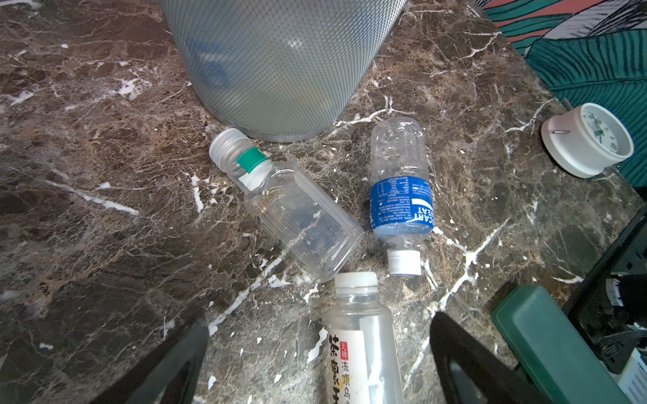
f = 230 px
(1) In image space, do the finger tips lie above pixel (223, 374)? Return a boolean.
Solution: true
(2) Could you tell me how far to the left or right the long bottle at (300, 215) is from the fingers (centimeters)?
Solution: left by 1.2
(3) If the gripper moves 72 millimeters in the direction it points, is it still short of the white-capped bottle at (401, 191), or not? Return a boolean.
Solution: true
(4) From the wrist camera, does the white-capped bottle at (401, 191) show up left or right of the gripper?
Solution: right
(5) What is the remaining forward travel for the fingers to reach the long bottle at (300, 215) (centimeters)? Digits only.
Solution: 10.6
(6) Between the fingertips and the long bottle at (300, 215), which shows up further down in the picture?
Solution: the fingertips
